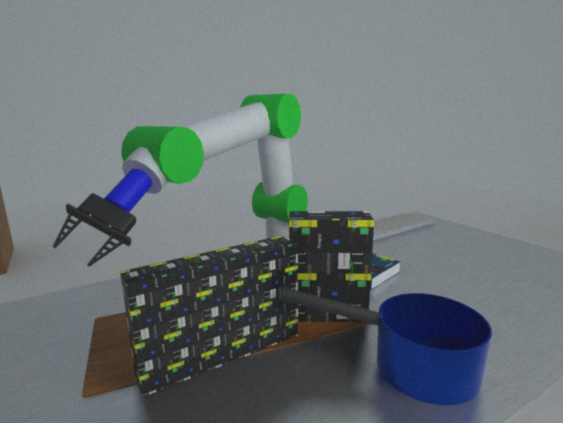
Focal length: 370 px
What distance separates the surface at (473, 327) from the camera? Answer in a sentence. Answer: The photo places the surface at (473, 327) at a depth of 24.6 inches.
What's the depth to the pot at (425, 328)? Answer in a sentence. Answer: The pot at (425, 328) lies at roughly 27.3 inches from the camera.
the box at (208, 310) further than 50 inches from cam Answer: no
Tell me the distance from the camera to the surface at (79, 315). Answer in a sentence. Answer: The camera is separated from the surface at (79, 315) by 31.5 inches.
